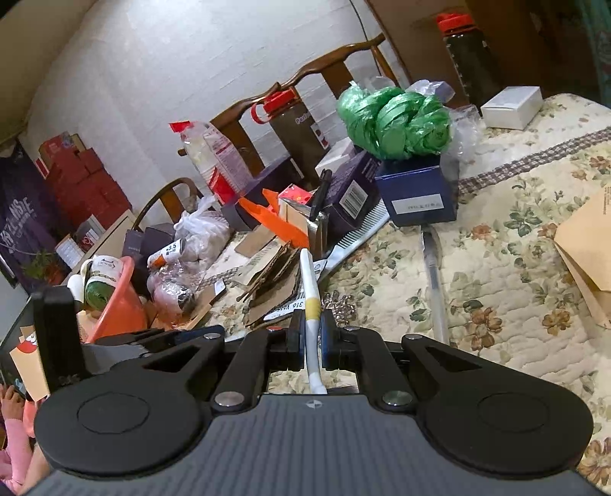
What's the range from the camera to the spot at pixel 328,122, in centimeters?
125.4 centimetres.
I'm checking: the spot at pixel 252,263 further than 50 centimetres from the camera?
No.
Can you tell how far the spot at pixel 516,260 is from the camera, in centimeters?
16.5 centimetres.
